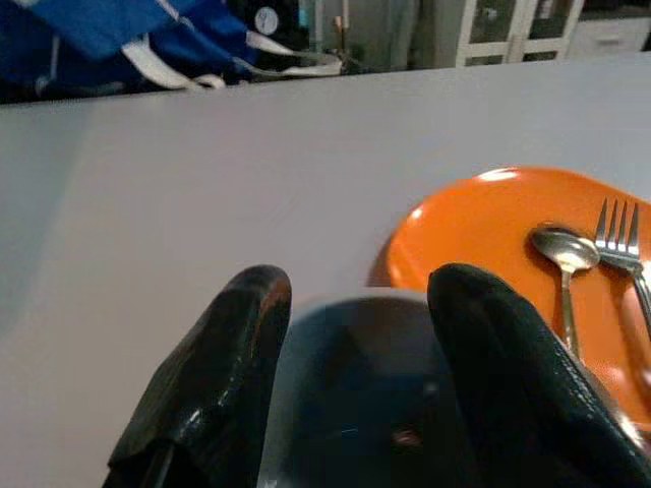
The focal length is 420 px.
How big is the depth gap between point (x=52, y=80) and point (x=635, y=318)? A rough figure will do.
36 centimeters
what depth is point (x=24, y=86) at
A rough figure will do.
59 centimeters
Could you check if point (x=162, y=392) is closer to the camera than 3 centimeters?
no
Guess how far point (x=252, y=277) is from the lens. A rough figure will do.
9 centimeters
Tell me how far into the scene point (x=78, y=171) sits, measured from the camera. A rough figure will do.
37 centimeters
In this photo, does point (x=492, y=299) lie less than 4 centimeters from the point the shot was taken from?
no
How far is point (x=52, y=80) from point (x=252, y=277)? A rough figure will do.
67 centimeters
